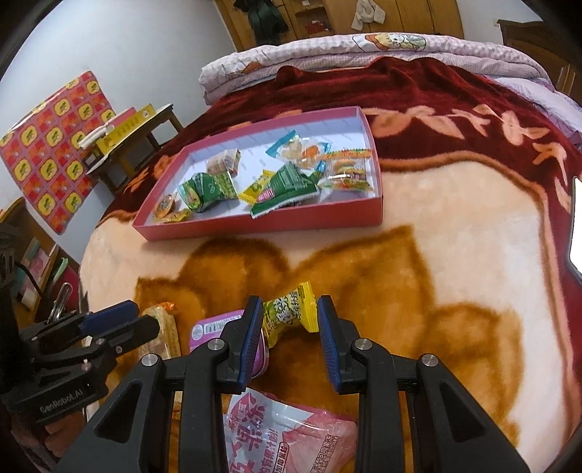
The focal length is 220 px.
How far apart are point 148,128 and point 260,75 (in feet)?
2.428

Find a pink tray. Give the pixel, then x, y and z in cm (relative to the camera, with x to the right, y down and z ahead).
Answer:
[254, 227], at (-3.2, -1.5, 19.3)

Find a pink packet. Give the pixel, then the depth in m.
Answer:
(291,433), 0.078 m

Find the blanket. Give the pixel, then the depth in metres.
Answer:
(436,254), 0.142 metres

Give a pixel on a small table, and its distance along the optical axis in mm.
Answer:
(127, 145), 885 mm

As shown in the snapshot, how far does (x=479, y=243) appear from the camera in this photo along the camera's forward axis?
0.131 m

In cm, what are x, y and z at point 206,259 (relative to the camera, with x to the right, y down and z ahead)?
(-8.2, 1.5, 20.5)

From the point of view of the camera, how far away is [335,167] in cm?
19.1

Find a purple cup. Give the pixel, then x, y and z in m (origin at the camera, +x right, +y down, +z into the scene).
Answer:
(213, 327), at (-0.055, 0.058, 0.142)

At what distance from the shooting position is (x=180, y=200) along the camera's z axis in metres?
0.277

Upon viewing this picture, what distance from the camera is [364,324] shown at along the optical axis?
13.3 cm

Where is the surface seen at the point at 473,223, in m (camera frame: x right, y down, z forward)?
(0.153, -0.018, 0.142)

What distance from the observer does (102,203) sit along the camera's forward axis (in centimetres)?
103.9

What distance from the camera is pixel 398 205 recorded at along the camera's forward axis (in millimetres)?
177

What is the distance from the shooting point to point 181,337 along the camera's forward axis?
0.529 ft

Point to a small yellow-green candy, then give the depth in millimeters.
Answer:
[287, 312], 133 millimeters

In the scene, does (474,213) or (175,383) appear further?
(474,213)

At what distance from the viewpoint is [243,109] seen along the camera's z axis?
50.3 cm

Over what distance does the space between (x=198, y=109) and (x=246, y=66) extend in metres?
1.433

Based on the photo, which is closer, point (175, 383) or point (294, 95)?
point (175, 383)

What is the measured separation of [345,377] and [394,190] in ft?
0.568

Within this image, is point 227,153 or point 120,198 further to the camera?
point 120,198

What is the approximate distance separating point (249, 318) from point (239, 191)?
18.1 centimetres
